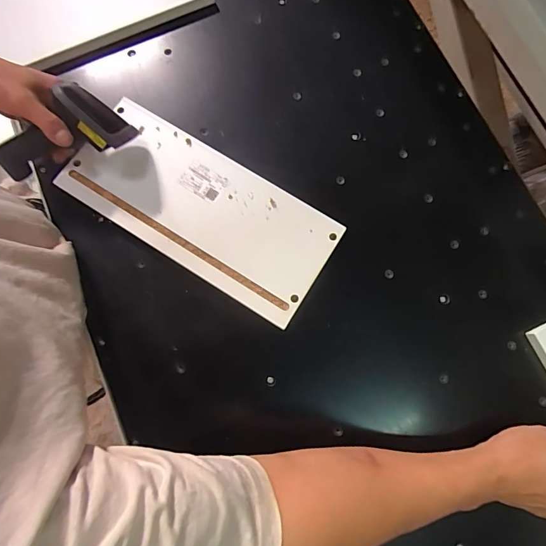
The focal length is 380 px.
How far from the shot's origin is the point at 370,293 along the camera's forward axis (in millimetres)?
479

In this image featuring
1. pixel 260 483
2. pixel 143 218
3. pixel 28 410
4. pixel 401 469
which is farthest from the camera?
pixel 143 218

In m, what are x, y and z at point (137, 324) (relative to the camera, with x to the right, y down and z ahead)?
(-0.167, 0.064, 0.475)

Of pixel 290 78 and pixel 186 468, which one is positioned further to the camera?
pixel 290 78

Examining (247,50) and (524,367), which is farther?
(247,50)

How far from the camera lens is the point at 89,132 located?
428mm

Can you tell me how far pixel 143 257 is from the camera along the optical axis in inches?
19.28

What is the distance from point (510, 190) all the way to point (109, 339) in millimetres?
560

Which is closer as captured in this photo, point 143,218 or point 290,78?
point 143,218

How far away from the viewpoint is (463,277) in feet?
1.581

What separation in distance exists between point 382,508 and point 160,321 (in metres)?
0.310

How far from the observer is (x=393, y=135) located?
0.525 metres

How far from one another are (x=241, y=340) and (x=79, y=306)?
0.608 feet

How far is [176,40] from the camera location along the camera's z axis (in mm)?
565

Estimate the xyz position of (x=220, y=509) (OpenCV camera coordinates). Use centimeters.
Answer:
(-3.7, 16.6, 27.2)

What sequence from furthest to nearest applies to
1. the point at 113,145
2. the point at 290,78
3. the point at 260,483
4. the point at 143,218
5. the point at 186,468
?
the point at 290,78 → the point at 143,218 → the point at 113,145 → the point at 260,483 → the point at 186,468

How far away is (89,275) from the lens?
488 millimetres

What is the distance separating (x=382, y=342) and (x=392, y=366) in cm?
3.0

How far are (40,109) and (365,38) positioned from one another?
0.448 m

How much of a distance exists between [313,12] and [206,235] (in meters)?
0.392

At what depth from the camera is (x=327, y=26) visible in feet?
1.837

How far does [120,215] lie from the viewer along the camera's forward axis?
1.580 feet

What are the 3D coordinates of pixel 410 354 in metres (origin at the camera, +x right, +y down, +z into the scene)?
(0.169, 0.099, 0.463)
